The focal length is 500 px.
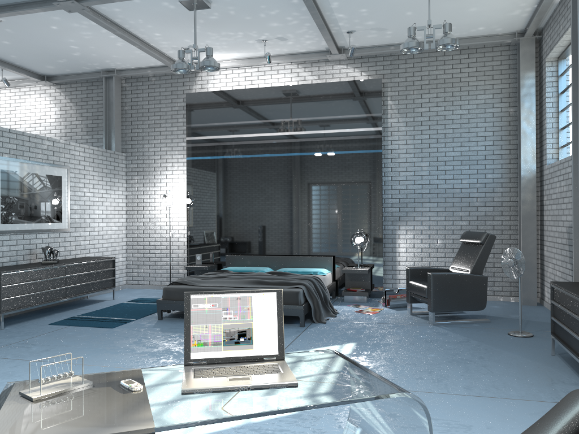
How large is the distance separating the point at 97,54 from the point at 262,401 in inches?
317

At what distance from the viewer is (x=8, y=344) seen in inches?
204

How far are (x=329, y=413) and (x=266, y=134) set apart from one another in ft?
19.2

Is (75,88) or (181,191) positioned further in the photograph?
(75,88)

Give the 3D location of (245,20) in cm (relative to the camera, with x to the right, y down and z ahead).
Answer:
(-60, -270, 688)

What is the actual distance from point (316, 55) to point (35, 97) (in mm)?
5670

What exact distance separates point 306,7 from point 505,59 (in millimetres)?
3307

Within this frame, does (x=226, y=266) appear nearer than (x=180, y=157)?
Yes

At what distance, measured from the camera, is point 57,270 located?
6784 mm

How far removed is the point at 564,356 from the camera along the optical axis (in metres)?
4.60

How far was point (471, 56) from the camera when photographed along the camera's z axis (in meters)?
7.76

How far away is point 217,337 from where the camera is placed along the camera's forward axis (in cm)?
190

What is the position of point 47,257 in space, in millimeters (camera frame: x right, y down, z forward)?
(-3543, 601, 7349)

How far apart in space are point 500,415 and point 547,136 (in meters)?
5.01

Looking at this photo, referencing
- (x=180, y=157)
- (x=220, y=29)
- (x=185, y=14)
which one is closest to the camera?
(x=185, y=14)

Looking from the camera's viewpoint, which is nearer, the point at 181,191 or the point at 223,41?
the point at 223,41

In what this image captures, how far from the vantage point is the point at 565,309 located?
13.7ft

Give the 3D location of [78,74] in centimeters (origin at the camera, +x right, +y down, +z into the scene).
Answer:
(-392, -265, 930)

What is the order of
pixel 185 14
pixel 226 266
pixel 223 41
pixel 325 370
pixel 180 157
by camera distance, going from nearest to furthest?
pixel 325 370 → pixel 185 14 → pixel 223 41 → pixel 226 266 → pixel 180 157

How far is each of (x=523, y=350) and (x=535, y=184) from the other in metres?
3.24

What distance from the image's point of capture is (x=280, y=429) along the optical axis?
3.04m

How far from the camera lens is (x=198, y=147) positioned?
877 centimetres

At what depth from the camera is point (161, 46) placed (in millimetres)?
7872
